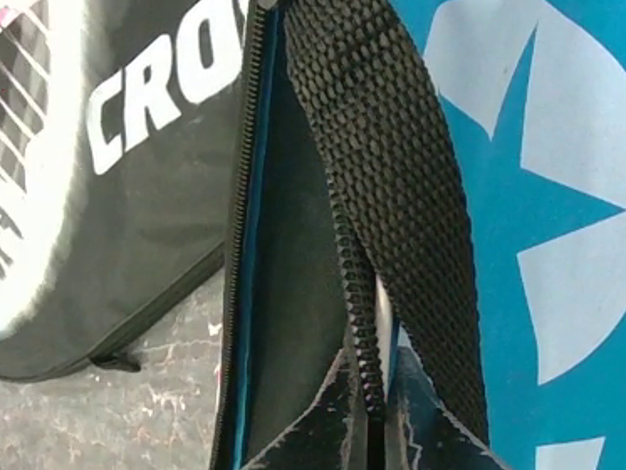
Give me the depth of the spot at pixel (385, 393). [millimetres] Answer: 111 mm.
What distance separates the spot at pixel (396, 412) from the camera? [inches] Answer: 4.1 in.
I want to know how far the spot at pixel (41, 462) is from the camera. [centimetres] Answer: 52.6 cm.
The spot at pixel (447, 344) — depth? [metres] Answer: 0.116 m.
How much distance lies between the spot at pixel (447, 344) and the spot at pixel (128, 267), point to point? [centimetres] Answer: 35.3 cm.
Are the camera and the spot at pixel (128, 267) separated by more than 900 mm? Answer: Nope.
